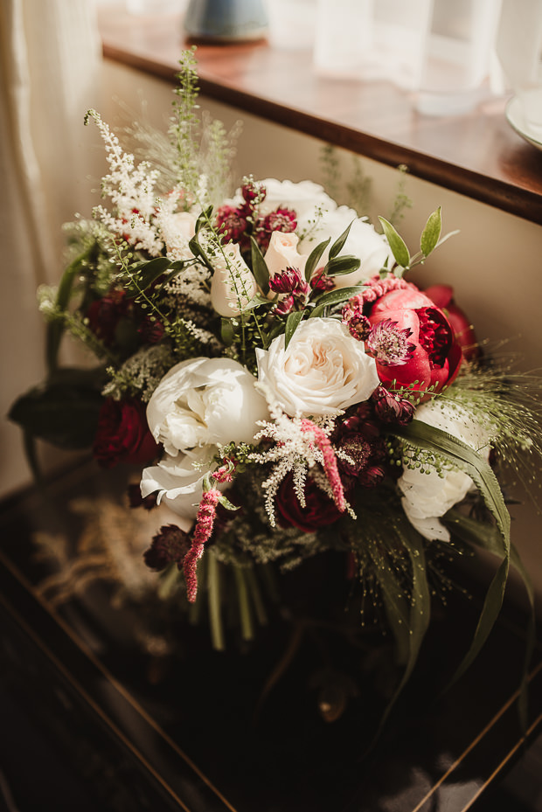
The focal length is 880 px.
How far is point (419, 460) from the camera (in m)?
0.711
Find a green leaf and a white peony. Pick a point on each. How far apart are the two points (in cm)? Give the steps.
Green leaf: pixel (492, 504), depth: about 68.9 cm
White peony: pixel (198, 426), depth: about 70.7 cm
Gap in the image plane: about 23.9 cm
Depth gap = 70.7 - 68.9 = 1.8 cm
Straight-line distance = sqrt(gap in the image plane^2 + depth gap^2) = sqrt(23.9^2 + 1.8^2) = 24.0 cm
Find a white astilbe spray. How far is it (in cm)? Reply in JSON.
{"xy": [128, 194], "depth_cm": 74.5}
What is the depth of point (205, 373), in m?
0.704
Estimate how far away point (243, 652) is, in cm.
100.3
